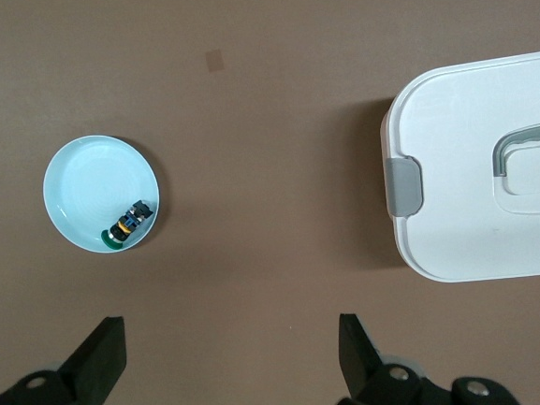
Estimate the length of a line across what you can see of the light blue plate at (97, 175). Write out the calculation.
Real span ≈ 18.3 cm
Opposite edges: (101, 136), (101, 252)
Apparent span = 252 − 136 = 116 px
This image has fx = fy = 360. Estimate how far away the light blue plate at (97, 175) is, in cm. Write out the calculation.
Depth = focal length × real span ÷ apparent span = 360 × 18.3 ÷ 116 = 56.8 cm
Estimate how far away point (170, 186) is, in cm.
56.5
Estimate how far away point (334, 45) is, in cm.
51.7
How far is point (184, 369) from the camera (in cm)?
61.0
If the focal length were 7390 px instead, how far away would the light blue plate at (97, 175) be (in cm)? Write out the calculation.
Depth = focal length × real span ÷ apparent span = 7390 × 18.3 ÷ 116 = 1165.8 cm
